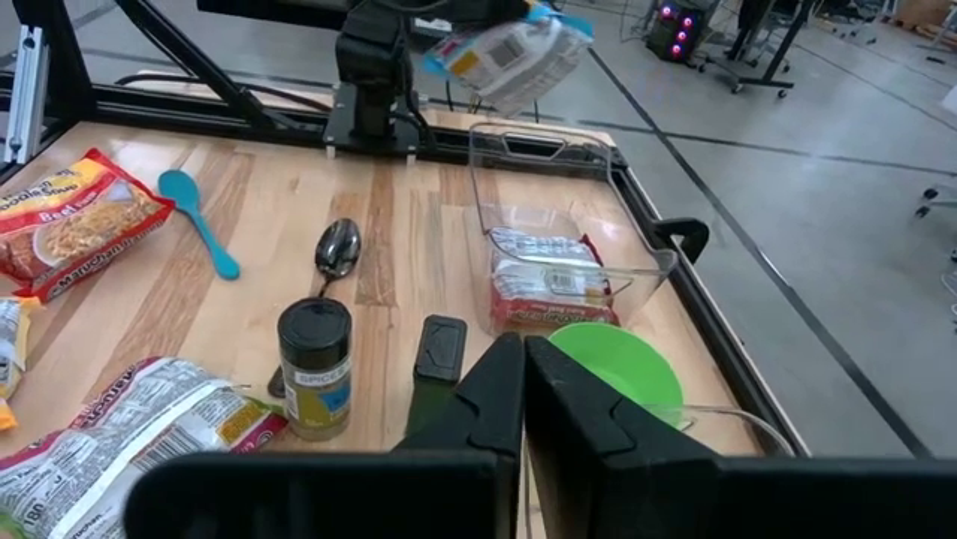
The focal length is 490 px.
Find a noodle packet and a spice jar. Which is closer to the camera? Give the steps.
Noodle packet: at (75, 219), depth ≈ 41.6 cm
Spice jar: at (314, 328), depth ≈ 29.5 cm
Depths: 29.5 < 41.6
Answer: spice jar
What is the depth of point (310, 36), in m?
3.46
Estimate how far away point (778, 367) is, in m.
1.82
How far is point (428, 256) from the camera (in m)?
0.53
